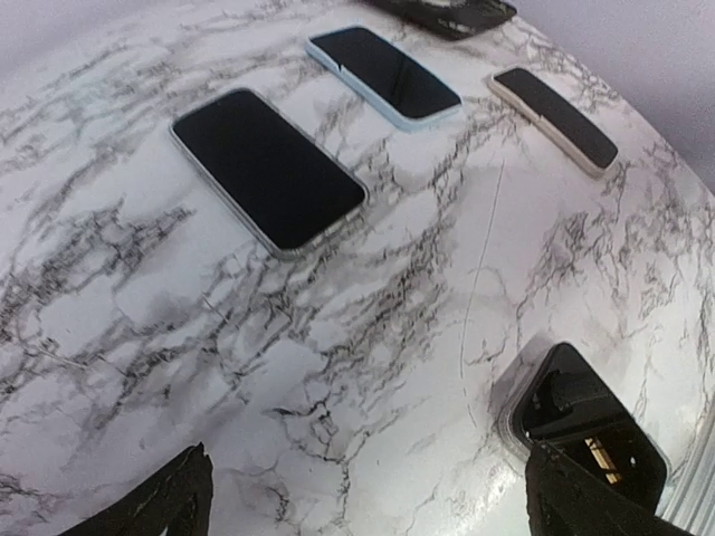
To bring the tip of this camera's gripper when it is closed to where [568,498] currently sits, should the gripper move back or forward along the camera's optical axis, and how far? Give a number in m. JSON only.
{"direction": "back", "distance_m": 0.025}

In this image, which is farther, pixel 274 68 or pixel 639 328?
pixel 274 68

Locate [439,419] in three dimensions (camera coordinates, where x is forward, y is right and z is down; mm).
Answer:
(193, 41, 78)

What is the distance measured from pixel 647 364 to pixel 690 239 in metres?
0.197

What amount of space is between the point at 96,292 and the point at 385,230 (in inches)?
7.36

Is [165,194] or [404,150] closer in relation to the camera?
[165,194]

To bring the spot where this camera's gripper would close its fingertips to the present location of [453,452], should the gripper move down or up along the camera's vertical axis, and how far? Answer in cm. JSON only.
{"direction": "down", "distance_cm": 4.3}

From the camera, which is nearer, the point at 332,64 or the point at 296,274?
the point at 296,274

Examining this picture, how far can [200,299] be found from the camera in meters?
0.200

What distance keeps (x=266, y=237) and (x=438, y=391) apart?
0.131 m

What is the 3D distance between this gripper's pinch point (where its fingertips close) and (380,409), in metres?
0.100

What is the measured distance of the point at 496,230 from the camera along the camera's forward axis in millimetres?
256

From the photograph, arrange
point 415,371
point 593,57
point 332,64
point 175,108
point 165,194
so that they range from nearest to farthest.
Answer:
point 415,371 < point 165,194 < point 175,108 < point 332,64 < point 593,57

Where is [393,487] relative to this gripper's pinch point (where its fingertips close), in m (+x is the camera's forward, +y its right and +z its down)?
(0.081, 0.014, 0.056)

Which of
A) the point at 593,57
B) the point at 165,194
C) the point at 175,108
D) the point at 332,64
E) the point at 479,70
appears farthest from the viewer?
the point at 593,57

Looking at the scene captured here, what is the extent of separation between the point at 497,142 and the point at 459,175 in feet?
0.214

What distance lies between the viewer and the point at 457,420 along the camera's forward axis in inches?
7.67

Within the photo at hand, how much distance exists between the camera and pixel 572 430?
18.0 centimetres

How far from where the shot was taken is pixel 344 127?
0.275 m

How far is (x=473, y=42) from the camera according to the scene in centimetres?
38.2

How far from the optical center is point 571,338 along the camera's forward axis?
0.229 meters

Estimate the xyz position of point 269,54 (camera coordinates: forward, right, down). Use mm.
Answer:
(308, -90, -210)

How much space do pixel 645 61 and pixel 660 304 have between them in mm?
416

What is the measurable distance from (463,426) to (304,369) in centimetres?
9.3

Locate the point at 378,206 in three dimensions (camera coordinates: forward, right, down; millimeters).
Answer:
(247, 9, -46)

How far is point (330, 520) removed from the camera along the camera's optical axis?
0.162 metres

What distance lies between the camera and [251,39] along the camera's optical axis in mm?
316
